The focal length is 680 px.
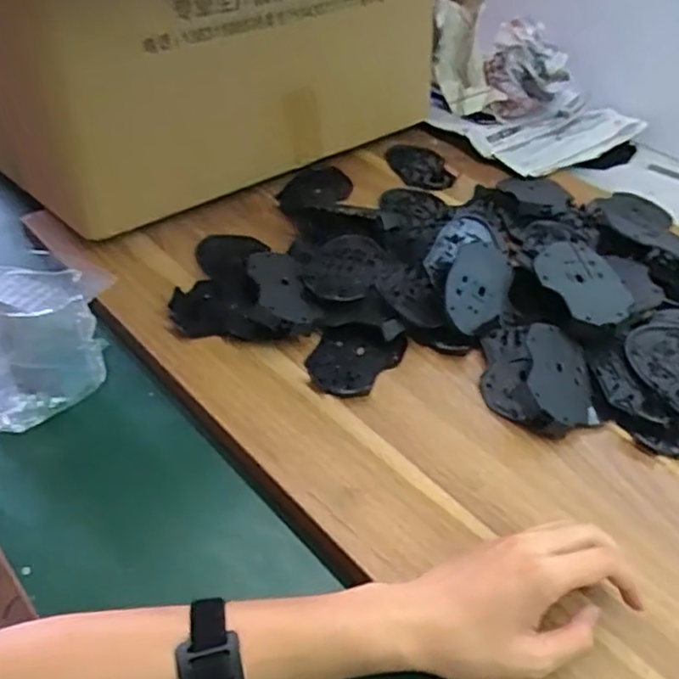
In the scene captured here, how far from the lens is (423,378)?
60.5cm

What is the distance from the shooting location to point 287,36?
741 millimetres

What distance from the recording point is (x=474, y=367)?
62.2cm

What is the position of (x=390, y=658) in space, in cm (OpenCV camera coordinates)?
(2.9, 18.4, 39.1)

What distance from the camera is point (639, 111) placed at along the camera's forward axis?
39.84 inches

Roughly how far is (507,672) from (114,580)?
281 millimetres

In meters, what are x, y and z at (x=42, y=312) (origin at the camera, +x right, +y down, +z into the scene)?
(-0.230, -0.021, 0.522)

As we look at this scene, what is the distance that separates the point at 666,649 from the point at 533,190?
1.805 feet

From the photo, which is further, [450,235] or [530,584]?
[450,235]

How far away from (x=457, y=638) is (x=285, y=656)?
0.327 feet

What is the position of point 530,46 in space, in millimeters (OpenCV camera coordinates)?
(286, -440, 1016)

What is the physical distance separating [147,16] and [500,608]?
1.998 ft

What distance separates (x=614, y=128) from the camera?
0.971 m

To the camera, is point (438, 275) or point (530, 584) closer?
point (530, 584)

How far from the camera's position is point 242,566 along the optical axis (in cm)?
50.2

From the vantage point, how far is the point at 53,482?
1.835ft

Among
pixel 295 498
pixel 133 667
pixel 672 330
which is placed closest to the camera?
pixel 133 667

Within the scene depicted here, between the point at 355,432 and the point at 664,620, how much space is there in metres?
0.254

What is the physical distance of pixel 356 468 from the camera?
52.6 cm

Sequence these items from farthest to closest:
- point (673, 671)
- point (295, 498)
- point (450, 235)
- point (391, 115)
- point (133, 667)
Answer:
point (391, 115) → point (450, 235) → point (295, 498) → point (673, 671) → point (133, 667)

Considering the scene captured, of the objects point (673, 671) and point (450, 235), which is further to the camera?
point (450, 235)

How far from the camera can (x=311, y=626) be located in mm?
400

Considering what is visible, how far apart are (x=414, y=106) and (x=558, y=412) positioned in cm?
80.2
